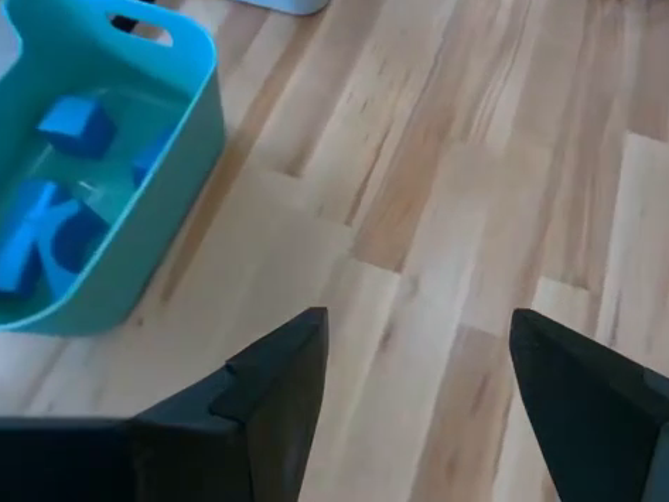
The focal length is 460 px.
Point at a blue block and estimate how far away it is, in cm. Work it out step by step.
Location: (77, 126)
Edge pixels: (62, 152), (98, 103)
Apparent span = √((98 − 62)² + (152 − 103)²) = 61 px
Physical span ≈ 4.2 cm
Distance from the camera = focal length × physical span / apparent span = 460 × 4.2 / 61 = 31.7 cm
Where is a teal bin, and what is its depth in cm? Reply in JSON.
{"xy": [149, 78], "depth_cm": 32.9}
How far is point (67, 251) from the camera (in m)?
0.27
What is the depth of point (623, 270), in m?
0.31
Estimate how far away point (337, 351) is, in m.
0.28
